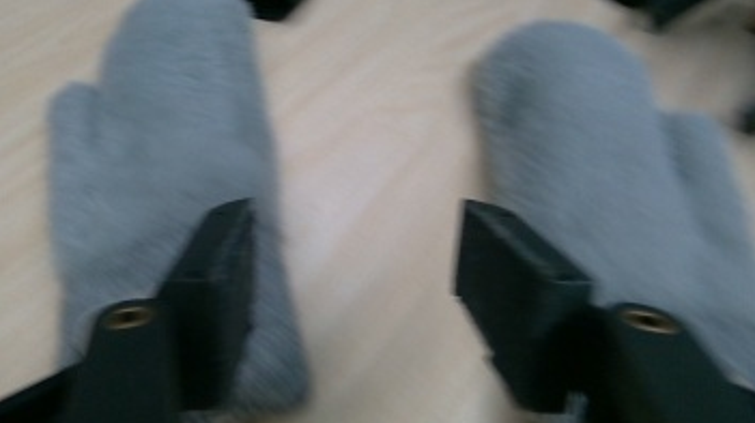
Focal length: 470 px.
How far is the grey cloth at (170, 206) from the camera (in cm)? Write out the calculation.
True span ≈ 9.2 cm
Endpoints: (52, 224), (275, 191)
Apparent span = √((275 - 52)² + (224 - 191)²) = 225 px
Depth = focal length × true span / apparent span = 470 × 9.2 / 225 = 19.2 cm
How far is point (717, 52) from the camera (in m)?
0.270
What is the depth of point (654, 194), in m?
0.179
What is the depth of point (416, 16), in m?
0.281
